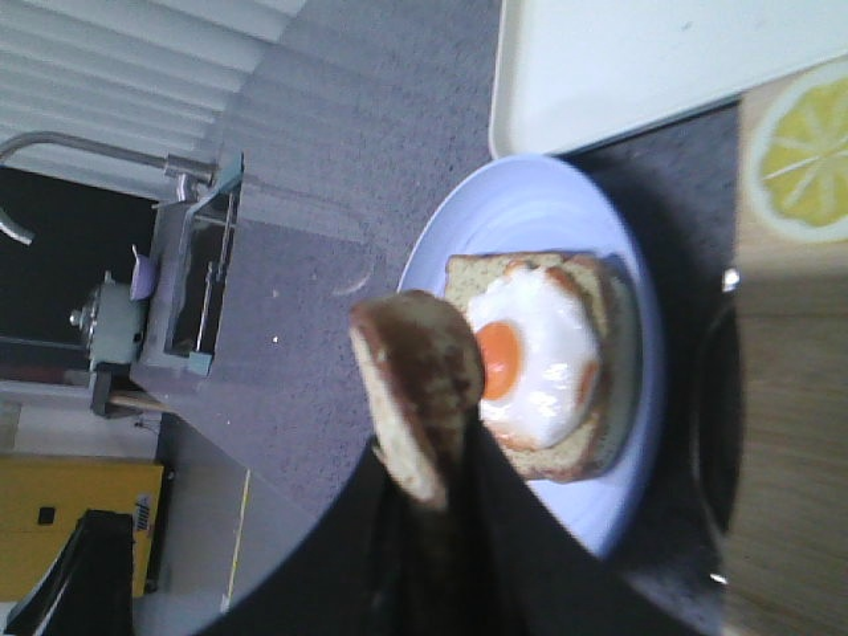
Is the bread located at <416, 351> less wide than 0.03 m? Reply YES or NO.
YES
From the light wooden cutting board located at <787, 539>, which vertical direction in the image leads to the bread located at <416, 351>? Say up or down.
up
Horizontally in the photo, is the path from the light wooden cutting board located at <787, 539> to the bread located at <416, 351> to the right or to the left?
left
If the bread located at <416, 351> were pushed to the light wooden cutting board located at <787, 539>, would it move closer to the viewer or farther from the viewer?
farther
